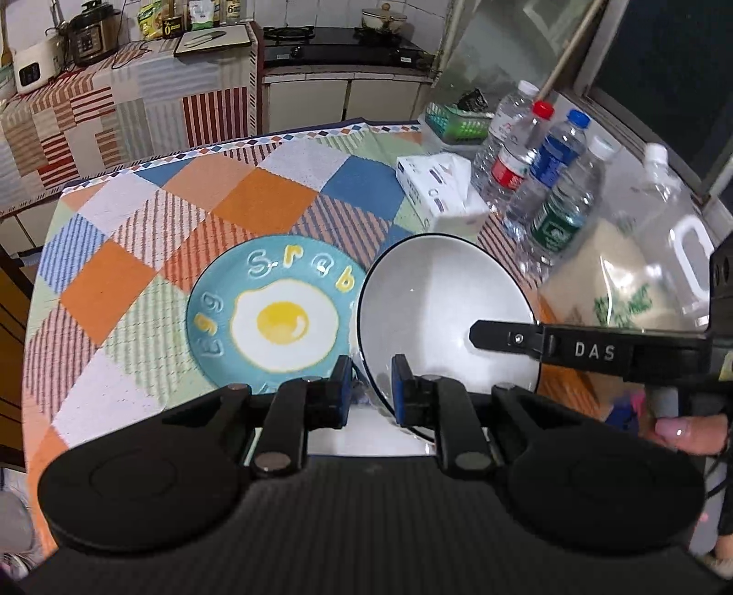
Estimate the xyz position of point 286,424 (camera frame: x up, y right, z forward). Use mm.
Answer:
(-33, -19, 73)

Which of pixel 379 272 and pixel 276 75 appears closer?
pixel 379 272

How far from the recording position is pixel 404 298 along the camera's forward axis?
0.617ft

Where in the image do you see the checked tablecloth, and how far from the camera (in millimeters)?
(284, 192), 495 millimeters

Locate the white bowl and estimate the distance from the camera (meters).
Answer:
(440, 302), 0.196 meters

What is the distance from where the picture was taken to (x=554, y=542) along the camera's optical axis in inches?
1.41

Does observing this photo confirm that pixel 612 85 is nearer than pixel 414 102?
Yes

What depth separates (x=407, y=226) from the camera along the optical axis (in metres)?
0.489

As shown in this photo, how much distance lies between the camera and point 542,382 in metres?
0.371

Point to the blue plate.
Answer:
(275, 316)

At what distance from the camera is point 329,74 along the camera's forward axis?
3.789 ft

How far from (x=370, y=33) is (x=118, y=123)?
111.7 centimetres

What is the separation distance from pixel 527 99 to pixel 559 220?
20.5 centimetres

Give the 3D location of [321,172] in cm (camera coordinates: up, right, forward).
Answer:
(17.8, -7.8, 53.4)

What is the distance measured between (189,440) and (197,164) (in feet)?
1.853

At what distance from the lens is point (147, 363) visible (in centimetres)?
31.2

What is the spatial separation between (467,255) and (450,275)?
0.016 metres

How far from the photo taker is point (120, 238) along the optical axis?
1.303ft

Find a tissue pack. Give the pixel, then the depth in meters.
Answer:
[440,187], 0.464 meters

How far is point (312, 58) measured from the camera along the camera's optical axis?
1117mm

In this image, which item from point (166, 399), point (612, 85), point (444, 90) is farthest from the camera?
point (444, 90)
